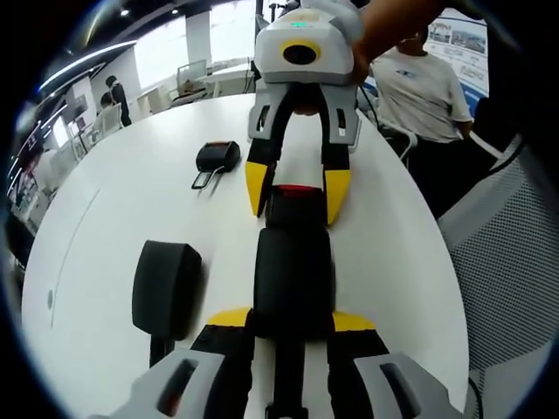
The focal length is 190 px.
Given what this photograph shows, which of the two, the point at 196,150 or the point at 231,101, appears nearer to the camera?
the point at 196,150

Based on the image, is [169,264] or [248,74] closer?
[169,264]

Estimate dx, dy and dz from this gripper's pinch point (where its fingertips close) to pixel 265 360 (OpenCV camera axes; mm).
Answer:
(-19, 36, -12)

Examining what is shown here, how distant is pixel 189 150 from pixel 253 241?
223mm

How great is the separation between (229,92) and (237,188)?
2.223 metres

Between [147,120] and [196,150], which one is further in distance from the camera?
[147,120]

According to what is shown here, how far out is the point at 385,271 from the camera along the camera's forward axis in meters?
0.144

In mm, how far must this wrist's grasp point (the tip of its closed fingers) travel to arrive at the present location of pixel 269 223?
73

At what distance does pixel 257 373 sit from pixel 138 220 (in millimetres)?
214

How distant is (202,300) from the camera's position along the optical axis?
0.421 ft

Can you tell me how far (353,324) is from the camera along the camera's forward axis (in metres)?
0.082

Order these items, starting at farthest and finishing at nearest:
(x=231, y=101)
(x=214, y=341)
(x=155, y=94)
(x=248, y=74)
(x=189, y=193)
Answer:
(x=155, y=94)
(x=248, y=74)
(x=231, y=101)
(x=189, y=193)
(x=214, y=341)

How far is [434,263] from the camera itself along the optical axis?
14.6 centimetres

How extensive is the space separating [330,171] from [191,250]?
12.8cm

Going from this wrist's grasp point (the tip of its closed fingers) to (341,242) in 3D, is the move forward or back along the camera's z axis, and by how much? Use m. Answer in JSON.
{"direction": "forward", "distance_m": 0.047}

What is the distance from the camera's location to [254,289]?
11.4cm

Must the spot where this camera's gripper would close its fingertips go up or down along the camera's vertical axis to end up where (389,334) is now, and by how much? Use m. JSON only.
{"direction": "down", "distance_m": 0.028}

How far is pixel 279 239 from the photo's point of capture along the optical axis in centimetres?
12.9

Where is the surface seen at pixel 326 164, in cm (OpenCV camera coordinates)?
(3.1, -5.1, 14.5)

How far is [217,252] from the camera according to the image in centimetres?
15.5

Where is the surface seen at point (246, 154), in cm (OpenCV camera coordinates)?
(-6.0, -10.3, 24.7)

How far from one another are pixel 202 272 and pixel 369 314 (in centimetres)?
14.2

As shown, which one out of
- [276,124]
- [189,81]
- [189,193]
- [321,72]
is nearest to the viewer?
[321,72]

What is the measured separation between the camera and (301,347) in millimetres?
103

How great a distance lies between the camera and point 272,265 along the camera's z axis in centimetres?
11.8

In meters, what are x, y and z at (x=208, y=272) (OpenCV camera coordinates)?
(-0.068, 0.040, 0.143)
